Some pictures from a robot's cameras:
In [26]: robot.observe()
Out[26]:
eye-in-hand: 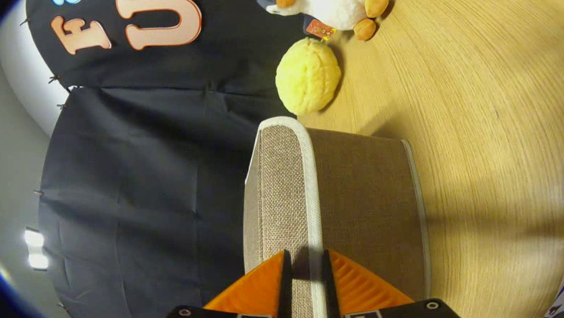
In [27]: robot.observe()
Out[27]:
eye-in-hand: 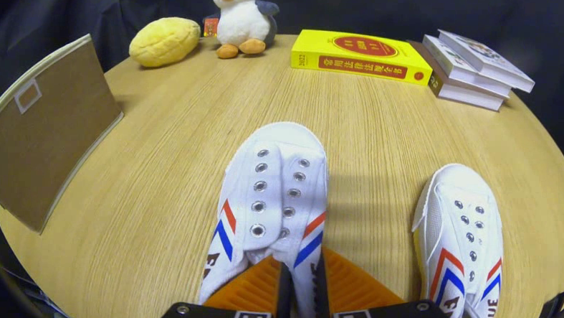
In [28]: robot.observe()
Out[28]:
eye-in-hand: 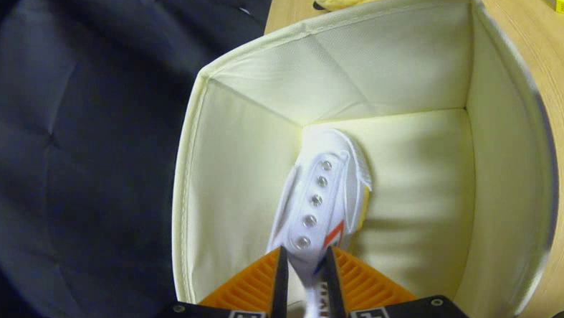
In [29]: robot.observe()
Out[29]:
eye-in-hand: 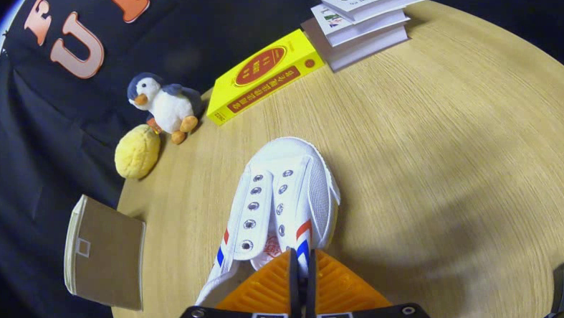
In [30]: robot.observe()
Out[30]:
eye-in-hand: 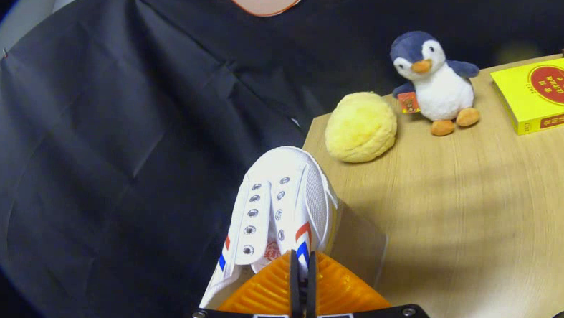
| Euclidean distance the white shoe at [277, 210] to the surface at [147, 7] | 115.6 cm |
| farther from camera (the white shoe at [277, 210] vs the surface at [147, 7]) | The surface at [147, 7] |
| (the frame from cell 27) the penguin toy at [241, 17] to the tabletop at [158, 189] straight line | 40.5 cm |
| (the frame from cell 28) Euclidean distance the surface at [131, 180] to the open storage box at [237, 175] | 49.0 cm |
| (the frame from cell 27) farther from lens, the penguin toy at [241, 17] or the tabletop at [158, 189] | The penguin toy |
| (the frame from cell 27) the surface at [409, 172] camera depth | 23.2 cm |
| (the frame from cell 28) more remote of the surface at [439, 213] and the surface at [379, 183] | The surface at [379, 183] |
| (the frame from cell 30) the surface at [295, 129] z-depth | 99.4 cm |
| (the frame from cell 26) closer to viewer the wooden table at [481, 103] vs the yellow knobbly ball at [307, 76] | The wooden table |
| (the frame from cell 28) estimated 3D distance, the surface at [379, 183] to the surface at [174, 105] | 61.0 cm |
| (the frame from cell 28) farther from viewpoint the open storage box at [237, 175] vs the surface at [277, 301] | The open storage box at [237, 175] |
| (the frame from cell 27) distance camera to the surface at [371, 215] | 20.2 cm |
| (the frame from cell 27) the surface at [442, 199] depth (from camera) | 15.9 cm |
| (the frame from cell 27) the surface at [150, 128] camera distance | 30.7 cm |
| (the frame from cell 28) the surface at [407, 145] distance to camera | 20.1 cm |
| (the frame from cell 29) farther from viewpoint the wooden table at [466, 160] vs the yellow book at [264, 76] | The yellow book |
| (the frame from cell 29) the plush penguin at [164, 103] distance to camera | 52.7 cm |
